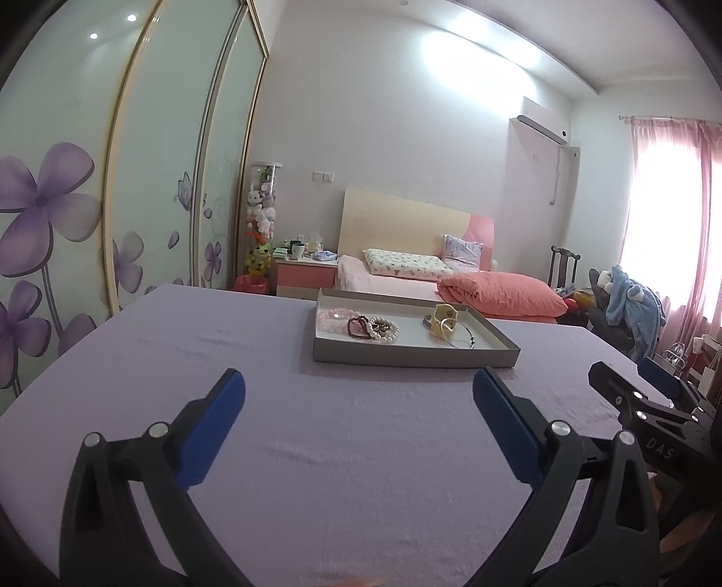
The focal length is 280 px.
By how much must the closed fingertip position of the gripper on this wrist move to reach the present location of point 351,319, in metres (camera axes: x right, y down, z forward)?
(-0.013, 0.005, 0.326)

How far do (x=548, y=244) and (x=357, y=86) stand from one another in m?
2.688

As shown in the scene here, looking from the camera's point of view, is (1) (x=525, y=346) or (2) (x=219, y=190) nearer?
(1) (x=525, y=346)

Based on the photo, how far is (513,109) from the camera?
2.095 meters

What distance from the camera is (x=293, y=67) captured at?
179.1 centimetres

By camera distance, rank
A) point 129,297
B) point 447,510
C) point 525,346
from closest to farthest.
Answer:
point 447,510
point 525,346
point 129,297

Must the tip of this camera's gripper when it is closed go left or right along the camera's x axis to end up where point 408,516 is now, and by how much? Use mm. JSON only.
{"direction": "right", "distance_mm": 38}

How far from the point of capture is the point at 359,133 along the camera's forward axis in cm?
209.6

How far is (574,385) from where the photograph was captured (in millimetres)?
353

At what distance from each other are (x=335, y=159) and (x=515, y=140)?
6.292 feet

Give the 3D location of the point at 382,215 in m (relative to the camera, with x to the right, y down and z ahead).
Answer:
(0.194, -0.681, 2.296)

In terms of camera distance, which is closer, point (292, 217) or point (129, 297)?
point (129, 297)

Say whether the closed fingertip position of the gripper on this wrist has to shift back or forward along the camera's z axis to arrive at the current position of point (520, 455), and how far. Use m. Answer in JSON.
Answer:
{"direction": "back", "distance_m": 0.064}

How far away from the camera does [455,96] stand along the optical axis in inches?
80.67

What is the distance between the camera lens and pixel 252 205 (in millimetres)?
1983

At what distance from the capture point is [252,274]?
2.132 metres

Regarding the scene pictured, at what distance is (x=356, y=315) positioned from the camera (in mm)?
502

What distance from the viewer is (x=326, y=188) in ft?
7.295

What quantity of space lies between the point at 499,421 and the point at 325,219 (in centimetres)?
235.2

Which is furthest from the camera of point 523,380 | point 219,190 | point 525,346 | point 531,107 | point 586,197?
point 586,197

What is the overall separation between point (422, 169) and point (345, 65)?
122.2cm

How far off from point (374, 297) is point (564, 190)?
338.4cm

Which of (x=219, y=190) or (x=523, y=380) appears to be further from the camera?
(x=219, y=190)

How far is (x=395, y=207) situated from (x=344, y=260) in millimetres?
642

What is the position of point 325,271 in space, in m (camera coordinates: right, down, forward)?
(-0.260, -0.177, 2.079)

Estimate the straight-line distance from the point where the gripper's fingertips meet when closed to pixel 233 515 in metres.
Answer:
0.153

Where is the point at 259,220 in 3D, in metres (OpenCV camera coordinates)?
(-0.783, -0.587, 2.023)
